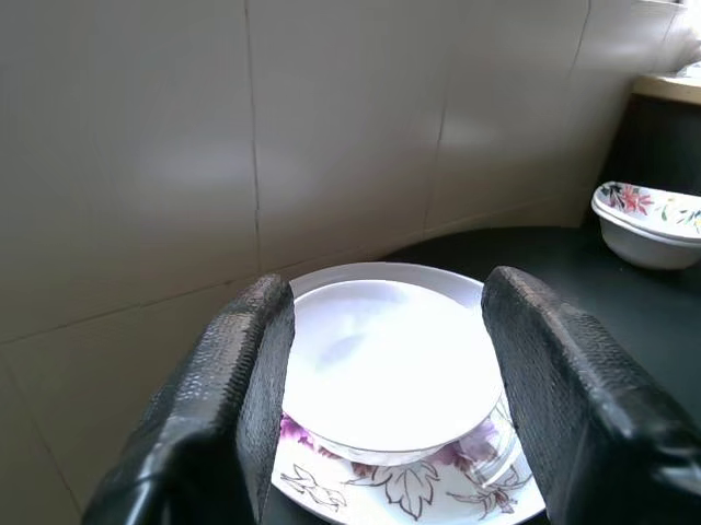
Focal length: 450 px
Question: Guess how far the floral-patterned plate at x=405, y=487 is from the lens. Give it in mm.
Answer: Roughly 217 mm.

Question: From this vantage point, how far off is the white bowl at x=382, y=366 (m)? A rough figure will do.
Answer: Around 0.28 m.

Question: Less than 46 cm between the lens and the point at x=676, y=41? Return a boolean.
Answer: False

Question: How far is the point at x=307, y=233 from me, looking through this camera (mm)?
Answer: It's 393 mm away.

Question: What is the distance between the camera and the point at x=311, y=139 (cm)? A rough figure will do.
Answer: About 35 cm.

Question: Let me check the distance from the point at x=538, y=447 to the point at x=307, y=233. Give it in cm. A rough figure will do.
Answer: Just about 33 cm.

